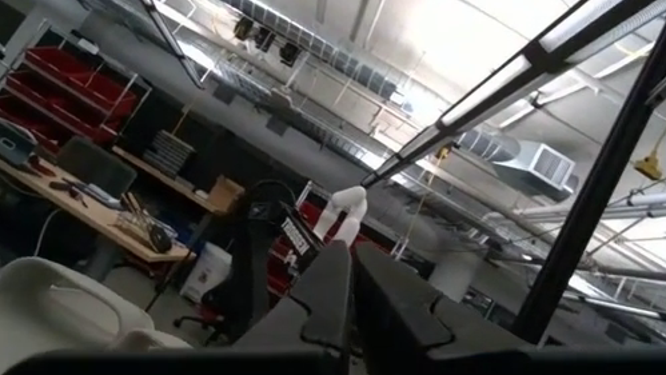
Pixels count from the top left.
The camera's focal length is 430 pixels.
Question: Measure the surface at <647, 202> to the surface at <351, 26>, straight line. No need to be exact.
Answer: ~2.8 m

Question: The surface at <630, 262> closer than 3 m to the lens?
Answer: nope

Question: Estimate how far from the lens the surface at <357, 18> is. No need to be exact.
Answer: ~3.6 m

